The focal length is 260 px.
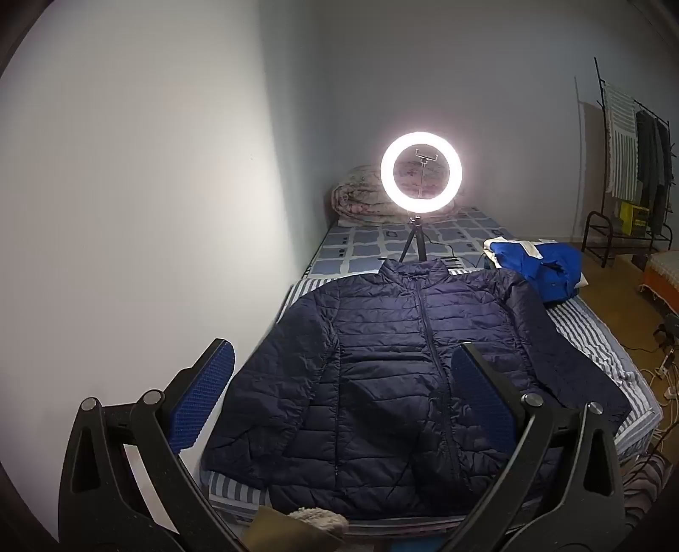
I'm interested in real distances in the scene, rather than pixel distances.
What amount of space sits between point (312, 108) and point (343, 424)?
1.333 m

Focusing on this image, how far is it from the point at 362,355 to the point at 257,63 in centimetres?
82.9

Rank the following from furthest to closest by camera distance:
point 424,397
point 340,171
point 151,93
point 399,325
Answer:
point 340,171 → point 399,325 → point 424,397 → point 151,93

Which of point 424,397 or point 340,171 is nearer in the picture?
point 424,397

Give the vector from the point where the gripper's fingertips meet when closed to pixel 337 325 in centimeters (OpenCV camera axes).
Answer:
(-0.9, 9.9, 49.7)

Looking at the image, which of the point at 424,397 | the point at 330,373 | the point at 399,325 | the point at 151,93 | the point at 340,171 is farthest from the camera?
the point at 340,171

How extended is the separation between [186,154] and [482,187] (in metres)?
1.976

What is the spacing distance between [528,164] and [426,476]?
7.250ft

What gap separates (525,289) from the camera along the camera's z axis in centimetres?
53.3

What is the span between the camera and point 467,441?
1.034ft

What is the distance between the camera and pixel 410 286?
2.470ft

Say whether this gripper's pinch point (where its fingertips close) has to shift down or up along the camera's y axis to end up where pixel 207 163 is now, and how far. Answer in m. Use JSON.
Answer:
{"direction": "up", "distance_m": 0.237}

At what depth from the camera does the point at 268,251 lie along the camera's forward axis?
711mm

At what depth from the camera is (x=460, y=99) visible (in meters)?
1.475

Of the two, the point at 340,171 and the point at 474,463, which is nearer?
the point at 474,463

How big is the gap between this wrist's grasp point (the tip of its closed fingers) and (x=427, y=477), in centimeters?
31.8

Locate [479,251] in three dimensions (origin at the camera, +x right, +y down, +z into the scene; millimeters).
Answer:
(594, -76, 1015)

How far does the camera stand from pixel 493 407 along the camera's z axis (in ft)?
0.227

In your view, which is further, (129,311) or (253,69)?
(253,69)

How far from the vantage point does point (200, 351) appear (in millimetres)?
405

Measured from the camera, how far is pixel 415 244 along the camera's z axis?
1.151 meters

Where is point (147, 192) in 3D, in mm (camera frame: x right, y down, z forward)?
(-277, -110, 290)

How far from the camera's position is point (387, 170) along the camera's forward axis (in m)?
0.741

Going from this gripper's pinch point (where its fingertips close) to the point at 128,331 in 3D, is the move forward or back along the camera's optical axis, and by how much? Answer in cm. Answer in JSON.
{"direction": "forward", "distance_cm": 12.4}

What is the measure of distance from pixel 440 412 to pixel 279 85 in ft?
3.346

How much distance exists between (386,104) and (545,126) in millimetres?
1346

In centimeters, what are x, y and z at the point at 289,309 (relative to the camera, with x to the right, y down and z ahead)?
(-13.8, 10.8, 69.7)
